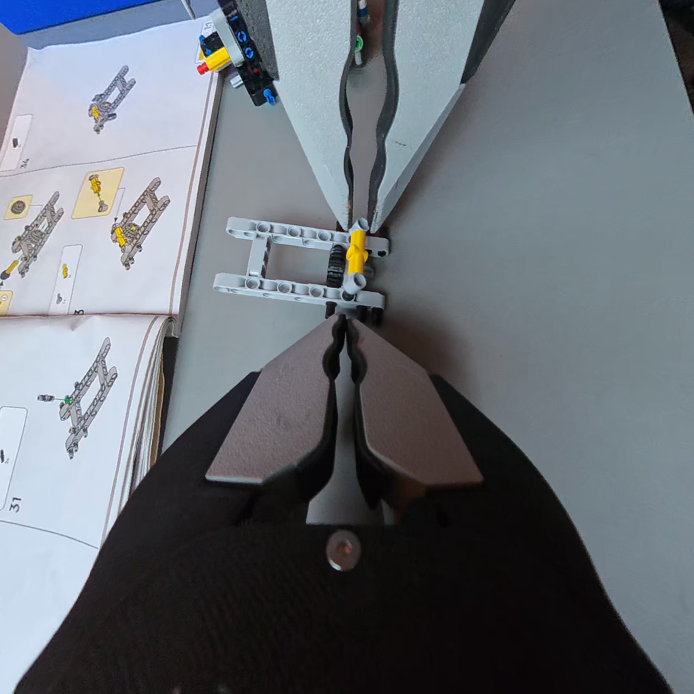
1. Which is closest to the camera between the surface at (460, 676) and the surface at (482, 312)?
the surface at (460, 676)
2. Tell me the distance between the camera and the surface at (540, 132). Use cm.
~16.4 centimetres
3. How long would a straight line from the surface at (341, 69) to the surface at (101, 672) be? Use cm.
~14.5 centimetres
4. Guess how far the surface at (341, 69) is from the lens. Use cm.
~9.3 centimetres
